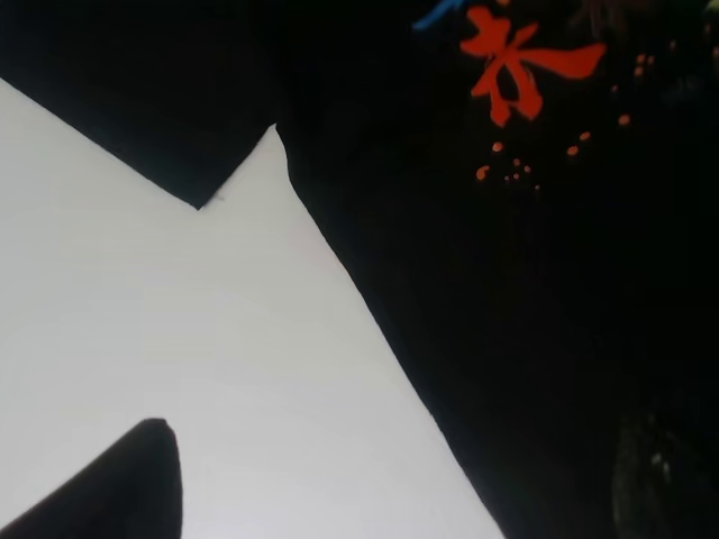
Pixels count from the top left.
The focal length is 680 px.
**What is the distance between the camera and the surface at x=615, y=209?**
13.8 inches.

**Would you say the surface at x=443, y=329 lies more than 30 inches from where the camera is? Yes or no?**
No.

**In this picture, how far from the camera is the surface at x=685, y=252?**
13.5 inches.

